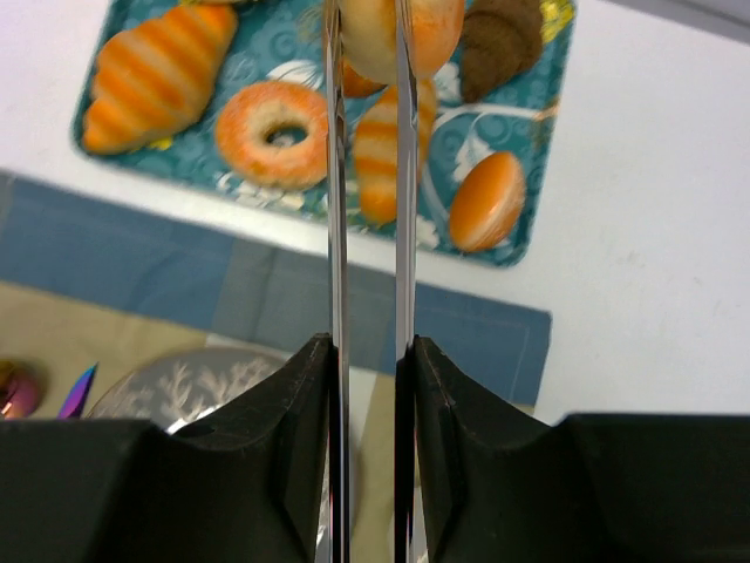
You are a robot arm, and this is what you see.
(1) Suppose the image were accidentally flipped left-to-right. On which side of centre would the long golden-orange ridged roll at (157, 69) then be, right or left?
a. right
b. left
Solution: a
(2) If the image were cropped to keep only x >= width / 2, would the smooth oval orange bun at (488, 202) be cut out?
a. no
b. yes
Solution: a
(3) If this photo were flipped left-to-right, on which side would the long golden-orange ridged roll appear, right or left?
a. right
b. left
Solution: a
(4) If only the right half of the picture were kept, would the smooth oval orange bun be cropped out?
a. yes
b. no
Solution: b
